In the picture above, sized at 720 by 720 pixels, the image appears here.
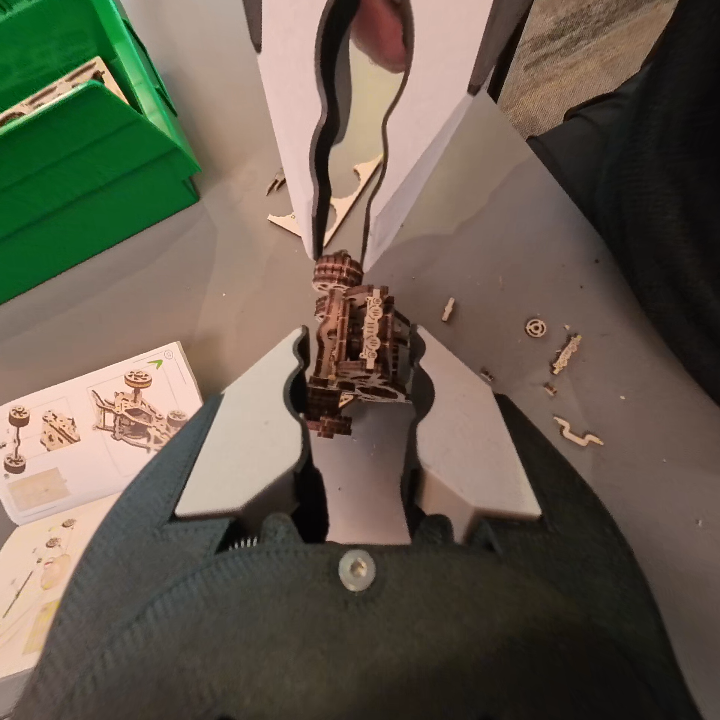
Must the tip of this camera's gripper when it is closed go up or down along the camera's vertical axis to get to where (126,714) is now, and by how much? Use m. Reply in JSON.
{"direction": "down", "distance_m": 0.058}

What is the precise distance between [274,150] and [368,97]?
92 millimetres

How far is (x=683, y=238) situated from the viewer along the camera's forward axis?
14.6 cm

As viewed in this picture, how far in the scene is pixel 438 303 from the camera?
22.5cm

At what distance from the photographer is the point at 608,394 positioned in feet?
0.667

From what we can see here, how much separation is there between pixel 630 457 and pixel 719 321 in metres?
0.096

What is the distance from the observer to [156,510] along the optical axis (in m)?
0.061

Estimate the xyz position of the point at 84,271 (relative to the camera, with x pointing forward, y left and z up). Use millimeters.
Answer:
(255, 232, 74)

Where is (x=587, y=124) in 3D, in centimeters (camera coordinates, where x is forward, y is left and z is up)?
(26.1, -19.7, 20.4)

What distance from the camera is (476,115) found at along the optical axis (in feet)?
0.815

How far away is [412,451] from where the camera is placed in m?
0.074

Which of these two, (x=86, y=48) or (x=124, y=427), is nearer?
(x=124, y=427)

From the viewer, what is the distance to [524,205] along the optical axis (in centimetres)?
23.1

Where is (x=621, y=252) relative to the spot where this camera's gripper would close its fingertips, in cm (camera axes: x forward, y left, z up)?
(5.3, -17.7, 5.7)

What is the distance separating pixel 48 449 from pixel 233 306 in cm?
16.0

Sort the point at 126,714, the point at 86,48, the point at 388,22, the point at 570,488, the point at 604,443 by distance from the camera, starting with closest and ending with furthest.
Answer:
the point at 126,714
the point at 570,488
the point at 388,22
the point at 604,443
the point at 86,48

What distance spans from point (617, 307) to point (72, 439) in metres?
0.392

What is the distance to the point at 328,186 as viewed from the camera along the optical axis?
0.116 m

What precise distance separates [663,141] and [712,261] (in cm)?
6.2

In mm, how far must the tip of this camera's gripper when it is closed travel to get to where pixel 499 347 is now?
118

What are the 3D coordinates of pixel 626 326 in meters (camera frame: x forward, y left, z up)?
(0.210, -0.185, 0.023)

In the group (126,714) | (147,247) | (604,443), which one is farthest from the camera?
(147,247)

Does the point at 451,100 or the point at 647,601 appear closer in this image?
the point at 647,601

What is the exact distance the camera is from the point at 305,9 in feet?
0.287

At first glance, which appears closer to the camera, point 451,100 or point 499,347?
point 451,100

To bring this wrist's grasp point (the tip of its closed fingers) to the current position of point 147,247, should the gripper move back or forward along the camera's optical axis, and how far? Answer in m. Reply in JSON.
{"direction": "forward", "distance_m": 0.102}

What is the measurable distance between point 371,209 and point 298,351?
58 mm
